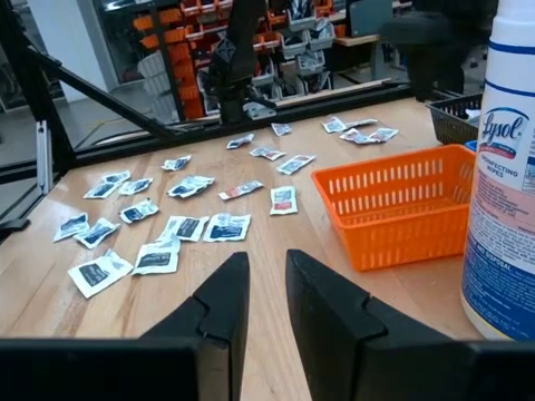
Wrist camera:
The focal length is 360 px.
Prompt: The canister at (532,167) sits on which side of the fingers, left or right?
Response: right

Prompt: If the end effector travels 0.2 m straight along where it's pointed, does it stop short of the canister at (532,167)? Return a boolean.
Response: False

